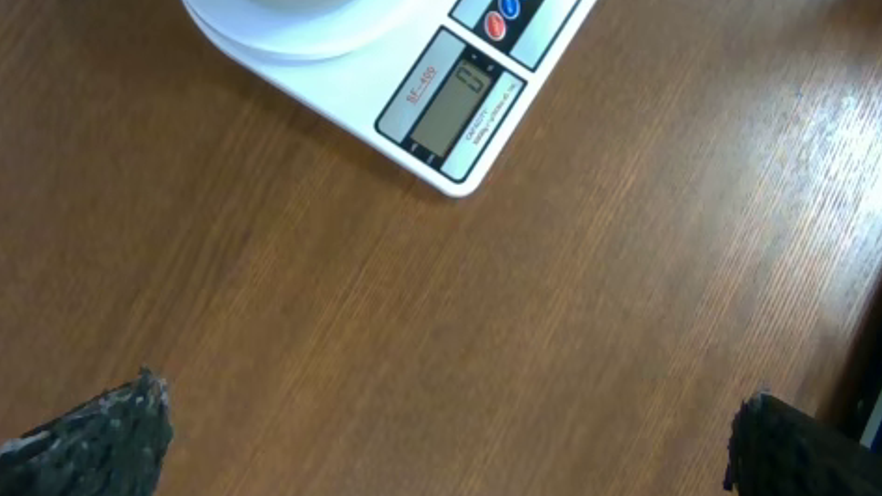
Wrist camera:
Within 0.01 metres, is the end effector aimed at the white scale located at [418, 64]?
no
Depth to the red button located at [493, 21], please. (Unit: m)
roughly 0.328 metres
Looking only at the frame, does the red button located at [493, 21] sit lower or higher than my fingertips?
higher
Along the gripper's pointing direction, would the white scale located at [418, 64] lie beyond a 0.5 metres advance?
no
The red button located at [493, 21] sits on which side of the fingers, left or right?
right
